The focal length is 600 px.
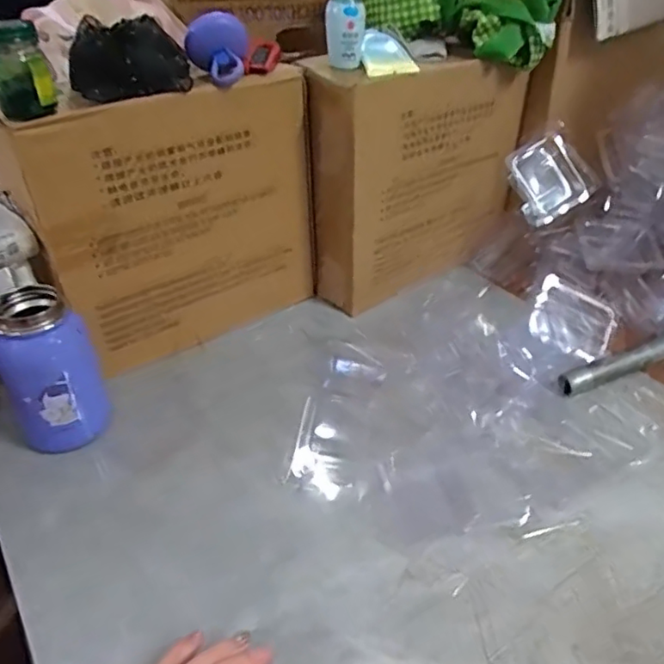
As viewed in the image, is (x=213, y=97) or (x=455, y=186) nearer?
(x=213, y=97)

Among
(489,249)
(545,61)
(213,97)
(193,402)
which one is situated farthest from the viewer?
(489,249)

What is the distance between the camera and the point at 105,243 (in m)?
0.571

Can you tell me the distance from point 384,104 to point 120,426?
0.413 m

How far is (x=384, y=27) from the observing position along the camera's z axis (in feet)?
2.256

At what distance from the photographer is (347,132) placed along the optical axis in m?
0.600

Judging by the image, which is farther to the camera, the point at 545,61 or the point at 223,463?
the point at 545,61

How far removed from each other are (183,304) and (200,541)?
268 mm

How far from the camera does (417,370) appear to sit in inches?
24.96

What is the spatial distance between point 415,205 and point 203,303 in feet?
0.893

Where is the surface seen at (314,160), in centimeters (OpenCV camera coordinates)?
(-1.9, -19.3, 66.7)

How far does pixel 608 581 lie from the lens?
1.472 ft

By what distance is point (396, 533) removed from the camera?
0.494 m

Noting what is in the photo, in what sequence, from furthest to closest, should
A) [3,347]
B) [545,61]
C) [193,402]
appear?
[545,61]
[193,402]
[3,347]

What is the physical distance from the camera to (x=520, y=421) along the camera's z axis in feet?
1.890

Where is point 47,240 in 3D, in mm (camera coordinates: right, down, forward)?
(-252, -82, 545)

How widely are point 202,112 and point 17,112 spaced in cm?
15.3

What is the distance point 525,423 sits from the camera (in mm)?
575

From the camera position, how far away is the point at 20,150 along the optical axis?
0.506 metres

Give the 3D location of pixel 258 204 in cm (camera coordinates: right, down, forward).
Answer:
(-8.0, -14.0, 65.6)

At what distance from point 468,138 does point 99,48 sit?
0.415 m

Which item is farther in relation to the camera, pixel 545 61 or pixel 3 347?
pixel 545 61

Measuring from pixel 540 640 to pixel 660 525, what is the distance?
15.5 centimetres
